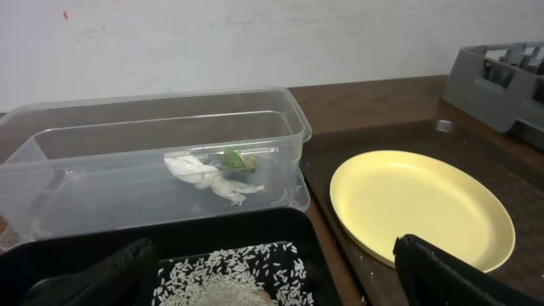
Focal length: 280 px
Operator: please estimate depth for the surface at 335,97
I need it in centimetres. Just the number.
Robot: 57.8
Operator: Where along the depth axis is the surface at 148,280, counting from the camera (centimetres)? Just the number.
Robot: 9.2
Operator: From where this photo was taken, how far away is the surface at 177,139 (centimetres)? Just the number.
Robot: 37.2
Operator: Does the surface at 87,27 appear closer to the camera than the surface at 19,178 in this picture?
Robot: no
